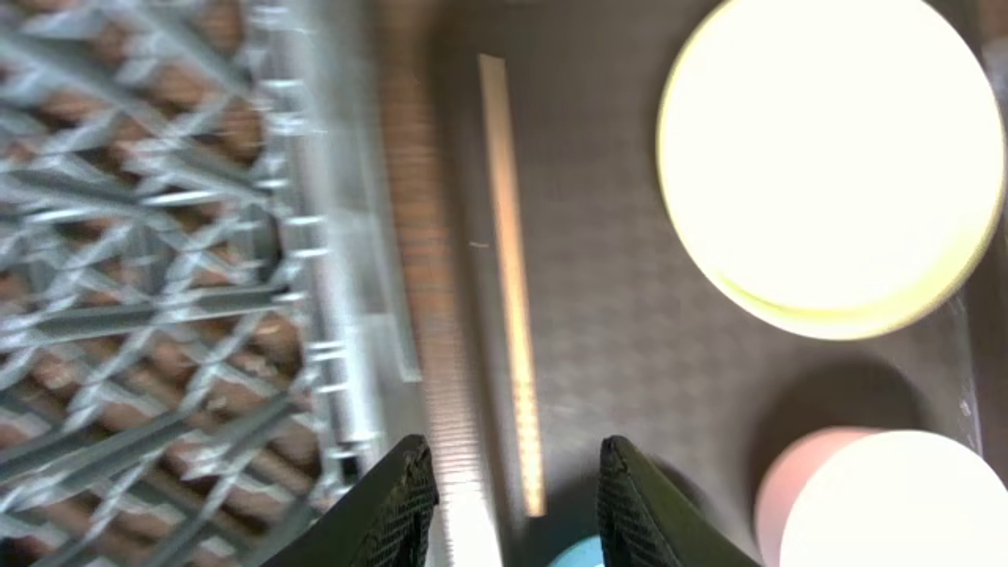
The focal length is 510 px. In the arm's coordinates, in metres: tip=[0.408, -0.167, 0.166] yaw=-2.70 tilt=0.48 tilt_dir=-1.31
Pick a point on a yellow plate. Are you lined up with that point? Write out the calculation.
Yellow plate: at (830, 134)
Where the gripper would land: (474, 352)
Offset right in the picture ≈ 0.191 m
Offset up in the picture ≈ 0.120 m
Picture right, in the arm's axes = (cos(yaw), sin(yaw)) = (cos(-2.70), sin(-2.70)) = (-0.904, -0.427)
Picture up, in the arm's axes = (-sin(yaw), cos(yaw)) = (0.427, -0.904)
Move = offset right × picture right + offset up × picture up = 0.191 × (-0.904, -0.427) + 0.120 × (0.427, -0.904) = (-0.121, -0.190) m
New position = tip + move = (0.408, -0.167) + (-0.121, -0.190) = (0.287, -0.357) m
Length of the move = √((-0.121)² + (-0.190)²) = 0.225 m
Lined up (within 0.02 m)? 0.225 ≥ 0.02, so no
